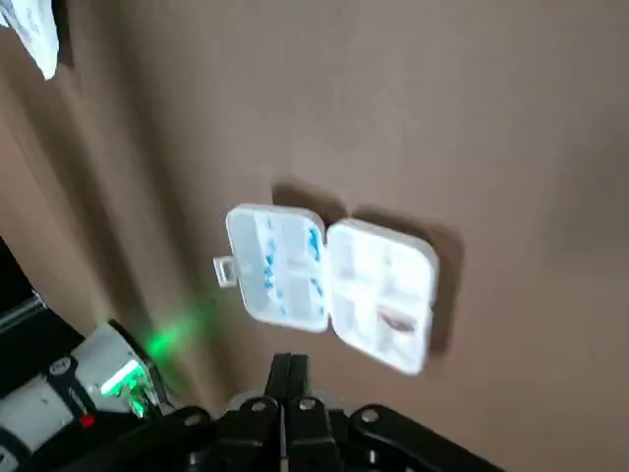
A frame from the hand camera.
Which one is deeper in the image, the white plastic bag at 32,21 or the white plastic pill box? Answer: The white plastic bag
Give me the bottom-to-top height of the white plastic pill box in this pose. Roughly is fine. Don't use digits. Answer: Thirty-six millimetres
